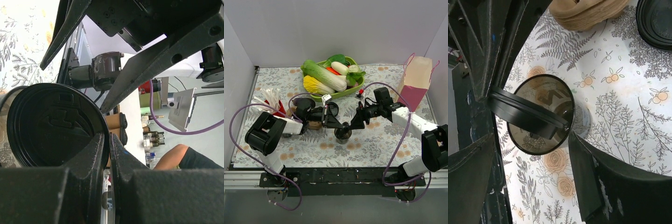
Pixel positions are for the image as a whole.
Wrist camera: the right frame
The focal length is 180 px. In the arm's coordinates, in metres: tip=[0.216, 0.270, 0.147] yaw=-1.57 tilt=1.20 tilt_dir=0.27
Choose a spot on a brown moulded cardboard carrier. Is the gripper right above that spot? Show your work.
Brown moulded cardboard carrier: pixel (584, 11)
Where the gripper would land: (531, 137)
Error right in the image ≈ 0.033 m
Error up in the image ≈ 0.153 m
Image right, in the arm's axes = (cos(yaw), sin(yaw)) = (cos(-1.57), sin(-1.57)) = (0.001, -1.000)
Image up, in the arm's axes = (-sin(yaw), cos(yaw)) = (1.000, 0.001)
Move = error right × image right + error up × image up = 0.033 × (0.001, -1.000) + 0.153 × (1.000, 0.001) = (0.153, -0.033) m
New position = tip + move = (0.216, 0.270) + (0.153, -0.033) = (0.369, 0.237) m
Distance to move = √(0.153² + (-0.033)²) = 0.157 m
Lined up (within 0.02 m)? 0.157 ≥ 0.02, so no
